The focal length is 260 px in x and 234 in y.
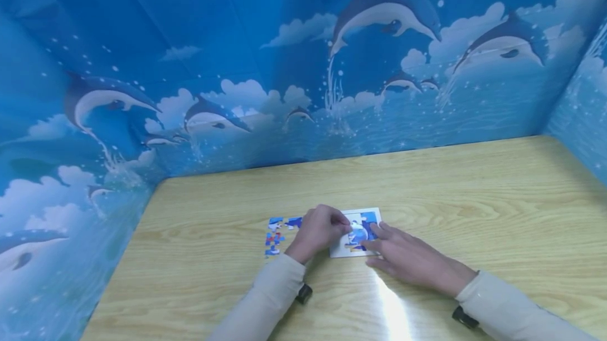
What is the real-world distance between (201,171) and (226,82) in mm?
302

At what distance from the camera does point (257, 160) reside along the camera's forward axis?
69.9cm

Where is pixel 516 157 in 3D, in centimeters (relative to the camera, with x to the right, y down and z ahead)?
(47.4, -3.1, 58.5)

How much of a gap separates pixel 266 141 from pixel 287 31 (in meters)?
0.275

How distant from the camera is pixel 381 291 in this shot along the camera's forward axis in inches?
17.24

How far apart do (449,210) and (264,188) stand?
41.0cm

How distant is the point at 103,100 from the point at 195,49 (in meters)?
0.239

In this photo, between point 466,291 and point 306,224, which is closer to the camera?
point 466,291

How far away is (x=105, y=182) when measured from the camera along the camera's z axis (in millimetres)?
584

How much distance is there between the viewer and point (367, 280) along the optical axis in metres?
0.454

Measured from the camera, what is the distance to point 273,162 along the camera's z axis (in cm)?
71.2

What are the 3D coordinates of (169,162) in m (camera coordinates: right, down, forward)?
(-0.365, -0.023, 0.725)

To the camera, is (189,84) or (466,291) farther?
(189,84)

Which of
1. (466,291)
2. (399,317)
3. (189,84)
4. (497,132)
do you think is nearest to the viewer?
(466,291)

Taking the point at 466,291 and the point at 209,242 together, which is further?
the point at 209,242

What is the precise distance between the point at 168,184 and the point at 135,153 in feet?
0.501

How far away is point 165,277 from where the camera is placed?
0.547 metres

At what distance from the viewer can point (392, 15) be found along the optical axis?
17.29 inches

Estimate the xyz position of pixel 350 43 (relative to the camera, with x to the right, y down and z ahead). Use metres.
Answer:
(0.081, -0.239, 0.454)

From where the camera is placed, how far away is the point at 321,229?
0.451 m

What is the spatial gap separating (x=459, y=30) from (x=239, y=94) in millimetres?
413

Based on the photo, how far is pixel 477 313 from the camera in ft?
1.050

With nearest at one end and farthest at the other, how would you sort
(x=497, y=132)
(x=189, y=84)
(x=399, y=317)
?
(x=399, y=317), (x=189, y=84), (x=497, y=132)
